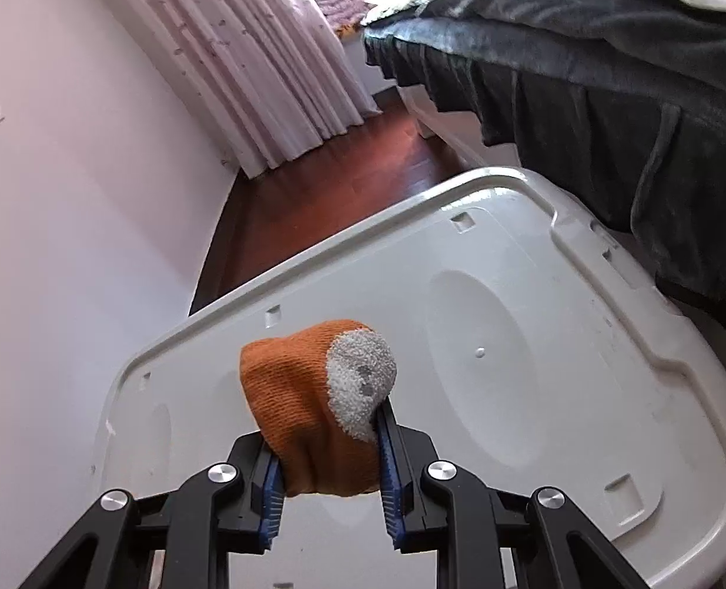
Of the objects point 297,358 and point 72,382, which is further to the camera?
point 72,382

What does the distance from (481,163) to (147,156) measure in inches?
46.47

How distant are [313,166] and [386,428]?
174.6 centimetres

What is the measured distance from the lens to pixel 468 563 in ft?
0.155

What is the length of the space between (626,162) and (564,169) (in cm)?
11.1

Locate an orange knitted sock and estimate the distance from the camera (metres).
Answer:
(313, 410), 0.090 metres

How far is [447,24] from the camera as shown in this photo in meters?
0.495

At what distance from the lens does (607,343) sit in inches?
8.22

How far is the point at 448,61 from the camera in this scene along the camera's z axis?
1.646 feet

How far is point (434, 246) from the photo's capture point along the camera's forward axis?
0.351 m

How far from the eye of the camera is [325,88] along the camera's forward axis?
1649 mm

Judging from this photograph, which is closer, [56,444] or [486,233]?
[486,233]

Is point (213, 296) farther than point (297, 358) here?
Yes

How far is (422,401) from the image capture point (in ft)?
0.818

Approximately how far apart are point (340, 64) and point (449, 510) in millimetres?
1967

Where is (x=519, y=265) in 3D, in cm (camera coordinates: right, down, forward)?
(13.5, -2.6, 28.9)

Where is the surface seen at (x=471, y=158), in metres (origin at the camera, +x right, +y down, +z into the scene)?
(0.276, -0.344, 0.837)

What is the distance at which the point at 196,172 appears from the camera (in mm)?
1482
